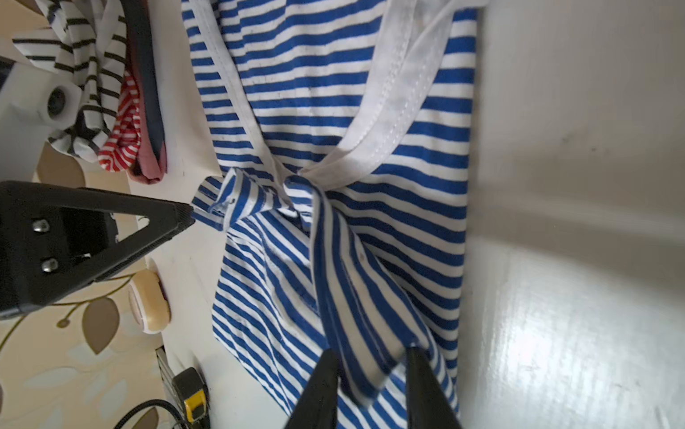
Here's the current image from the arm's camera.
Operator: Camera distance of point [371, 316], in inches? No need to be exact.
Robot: 4 in
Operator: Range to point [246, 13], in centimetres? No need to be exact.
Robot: 17 cm
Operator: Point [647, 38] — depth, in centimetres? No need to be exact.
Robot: 7 cm
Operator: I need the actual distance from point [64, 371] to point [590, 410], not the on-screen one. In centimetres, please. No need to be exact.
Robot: 88 cm
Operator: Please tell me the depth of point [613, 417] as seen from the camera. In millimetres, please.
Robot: 96 mm
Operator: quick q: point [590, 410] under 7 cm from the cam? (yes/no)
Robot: no
